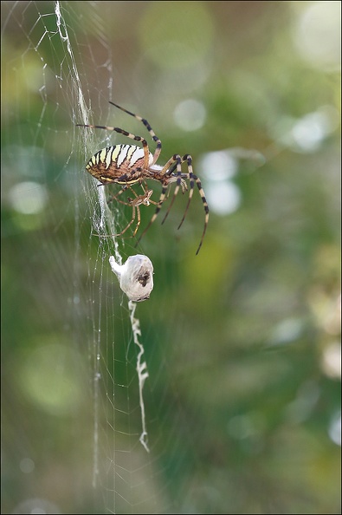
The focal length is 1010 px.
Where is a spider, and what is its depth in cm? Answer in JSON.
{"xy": [142, 171], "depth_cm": 18.2}
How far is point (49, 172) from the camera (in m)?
0.225
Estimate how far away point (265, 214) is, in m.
0.250
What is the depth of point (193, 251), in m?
0.234
